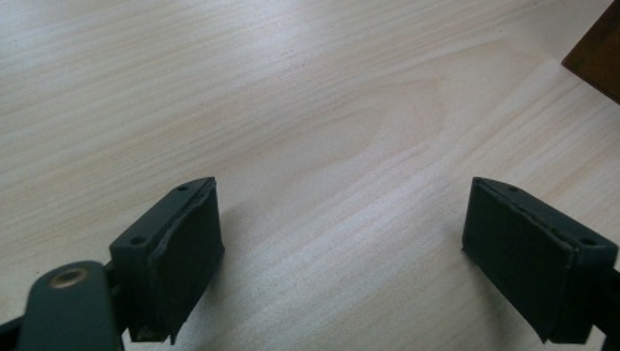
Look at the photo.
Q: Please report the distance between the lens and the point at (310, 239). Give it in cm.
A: Approximately 10.4 cm
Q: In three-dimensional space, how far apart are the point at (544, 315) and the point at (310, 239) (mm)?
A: Approximately 62 mm
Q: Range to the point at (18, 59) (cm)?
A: Approximately 14.6 cm
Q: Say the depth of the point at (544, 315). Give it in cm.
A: Approximately 6.4 cm
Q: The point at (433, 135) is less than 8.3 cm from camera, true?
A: No
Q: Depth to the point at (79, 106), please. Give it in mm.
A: Approximately 133 mm
